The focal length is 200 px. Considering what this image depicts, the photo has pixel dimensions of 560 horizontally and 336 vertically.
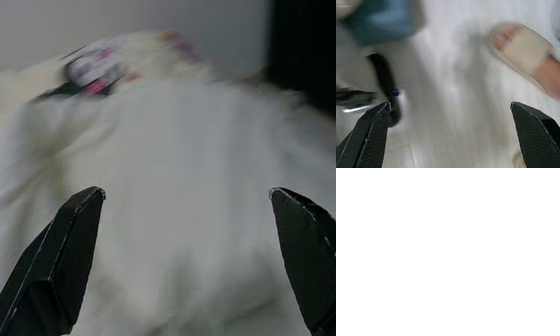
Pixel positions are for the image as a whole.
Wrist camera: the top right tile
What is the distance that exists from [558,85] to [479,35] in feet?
0.783

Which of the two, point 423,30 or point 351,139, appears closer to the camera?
point 351,139

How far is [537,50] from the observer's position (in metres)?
0.530

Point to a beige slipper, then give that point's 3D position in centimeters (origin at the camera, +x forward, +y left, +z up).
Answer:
[522, 50], at (54.3, -19.2, 8.6)

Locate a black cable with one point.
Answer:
(383, 80)

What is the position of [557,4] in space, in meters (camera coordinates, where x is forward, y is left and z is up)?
(0.593, -0.304, 0.223)

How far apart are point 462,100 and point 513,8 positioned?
0.297m

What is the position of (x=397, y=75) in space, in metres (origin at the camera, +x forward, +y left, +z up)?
(0.563, 0.142, 0.022)

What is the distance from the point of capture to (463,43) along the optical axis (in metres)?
0.574

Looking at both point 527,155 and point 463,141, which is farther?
point 463,141

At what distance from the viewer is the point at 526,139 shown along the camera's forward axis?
3.98 inches

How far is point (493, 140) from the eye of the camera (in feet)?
1.996

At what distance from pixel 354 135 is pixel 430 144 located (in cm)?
54.1

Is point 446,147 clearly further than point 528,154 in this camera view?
Yes

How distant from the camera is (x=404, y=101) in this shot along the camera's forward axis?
1.864 ft

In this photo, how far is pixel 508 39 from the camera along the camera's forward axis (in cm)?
55.5

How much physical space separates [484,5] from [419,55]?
0.748ft

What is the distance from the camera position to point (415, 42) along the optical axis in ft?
1.839

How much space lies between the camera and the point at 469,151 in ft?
1.979
